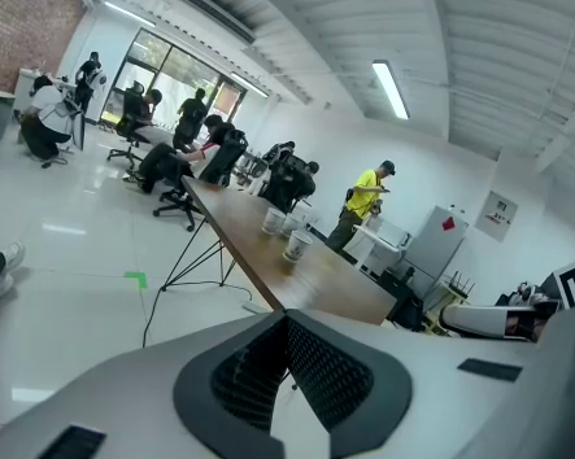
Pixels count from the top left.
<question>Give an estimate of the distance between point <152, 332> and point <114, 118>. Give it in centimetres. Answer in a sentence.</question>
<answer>Measured in 3D, the distance from point <152, 332> to point <114, 118> is 489.4 cm.</answer>
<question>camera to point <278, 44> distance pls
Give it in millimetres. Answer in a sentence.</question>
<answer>Looking through the camera, point <278, 44> is about 2652 mm away.</answer>
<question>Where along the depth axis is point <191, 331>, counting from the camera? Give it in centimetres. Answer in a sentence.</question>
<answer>The z-distance from the camera to point <191, 331> is 100.1 cm.</answer>
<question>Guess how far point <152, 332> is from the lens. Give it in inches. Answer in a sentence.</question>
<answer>From the lens, point <152, 332> is about 33.8 in away.</answer>
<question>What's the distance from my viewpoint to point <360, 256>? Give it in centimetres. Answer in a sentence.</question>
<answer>From the lens, point <360, 256> is about 355.7 cm away.</answer>
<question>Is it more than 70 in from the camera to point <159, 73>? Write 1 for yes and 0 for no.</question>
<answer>1</answer>
